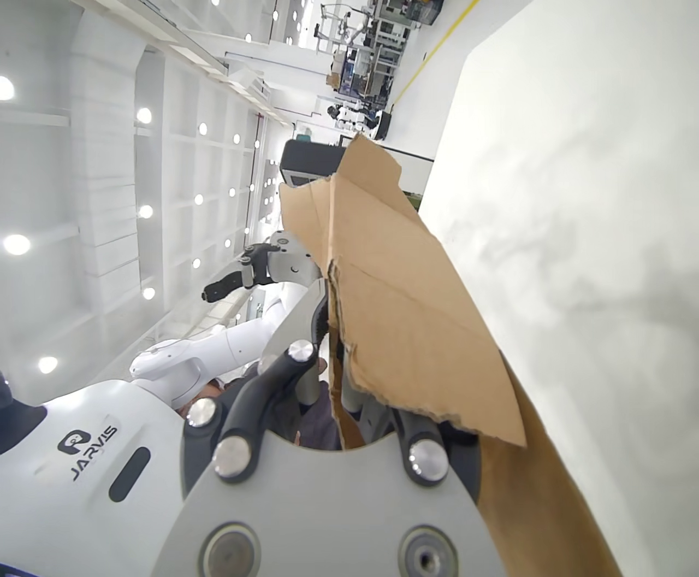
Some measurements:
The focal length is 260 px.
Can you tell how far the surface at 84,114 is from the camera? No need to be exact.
The camera is 325 cm from the surface at 84,114.
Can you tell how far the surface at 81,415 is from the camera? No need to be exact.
The camera is 33 cm from the surface at 81,415.
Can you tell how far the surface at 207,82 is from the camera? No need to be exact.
The camera is 493 cm from the surface at 207,82.
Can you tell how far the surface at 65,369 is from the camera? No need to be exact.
The camera is 359 cm from the surface at 65,369.
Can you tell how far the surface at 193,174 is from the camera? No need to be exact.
The camera is 533 cm from the surface at 193,174.
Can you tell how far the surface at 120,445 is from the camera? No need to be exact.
The camera is 31 cm from the surface at 120,445.
